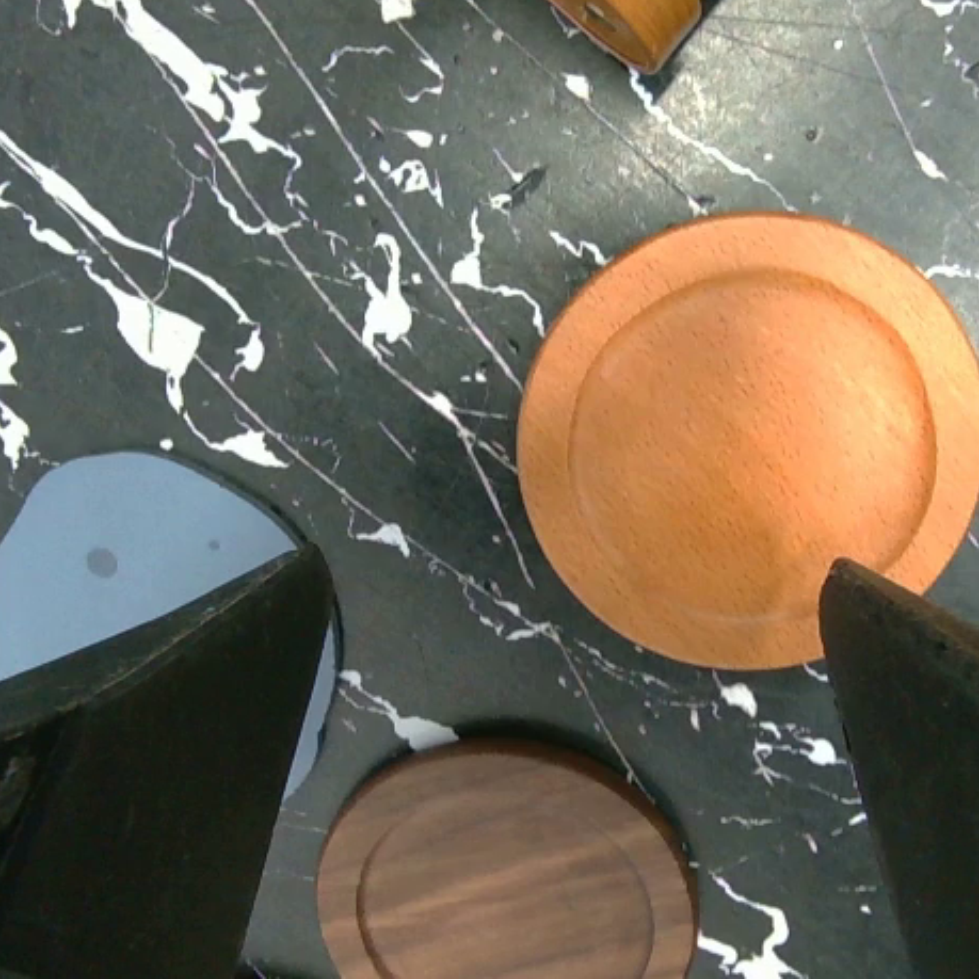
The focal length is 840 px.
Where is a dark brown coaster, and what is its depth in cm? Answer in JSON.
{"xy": [502, 873], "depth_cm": 19.0}
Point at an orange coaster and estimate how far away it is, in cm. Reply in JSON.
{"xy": [751, 438], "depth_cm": 16.0}
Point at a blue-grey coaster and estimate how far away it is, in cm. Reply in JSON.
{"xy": [118, 572], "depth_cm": 18.2}
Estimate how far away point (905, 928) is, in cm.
10.9
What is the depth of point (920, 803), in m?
0.104
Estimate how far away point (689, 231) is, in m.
0.150
